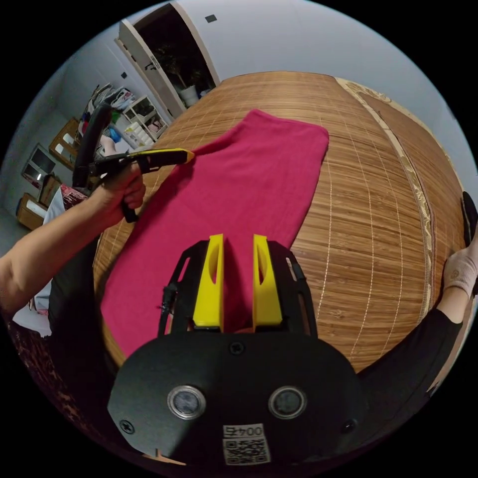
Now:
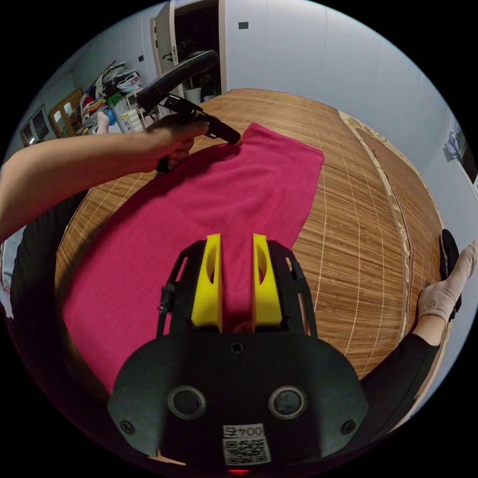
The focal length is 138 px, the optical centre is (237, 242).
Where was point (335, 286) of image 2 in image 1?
[346, 256]
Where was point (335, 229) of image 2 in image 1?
[343, 198]
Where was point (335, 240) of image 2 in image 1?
[344, 210]
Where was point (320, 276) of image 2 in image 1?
[329, 247]
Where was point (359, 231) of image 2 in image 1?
[370, 198]
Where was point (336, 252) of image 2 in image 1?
[345, 221]
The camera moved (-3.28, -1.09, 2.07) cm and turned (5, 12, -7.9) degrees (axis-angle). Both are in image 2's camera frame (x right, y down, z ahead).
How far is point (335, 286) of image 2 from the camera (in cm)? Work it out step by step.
In image 1: (346, 256)
Lens distortion: too large to triangulate
Depth by eye ~ 18.4 cm
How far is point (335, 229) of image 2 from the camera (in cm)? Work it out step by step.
In image 1: (343, 198)
Lens distortion: too large to triangulate
Depth by eye ~ 22.4 cm
